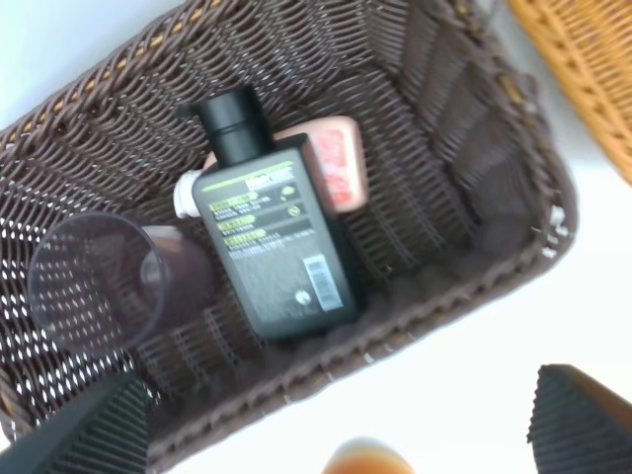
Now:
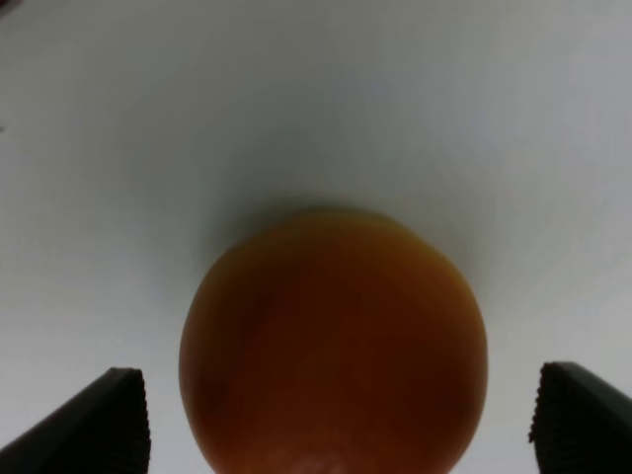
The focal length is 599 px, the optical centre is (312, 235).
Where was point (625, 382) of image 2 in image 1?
out of view
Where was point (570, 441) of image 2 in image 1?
on the gripper
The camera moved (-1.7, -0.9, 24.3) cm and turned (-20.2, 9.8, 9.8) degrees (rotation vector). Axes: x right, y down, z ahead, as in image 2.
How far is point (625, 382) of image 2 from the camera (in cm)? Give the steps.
In image 1: out of view, so can't triangulate
Depth: about 18.5 cm
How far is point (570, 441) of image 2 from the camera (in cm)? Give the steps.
In image 1: it moves with the camera, so can't triangulate
Depth: about 10.3 cm
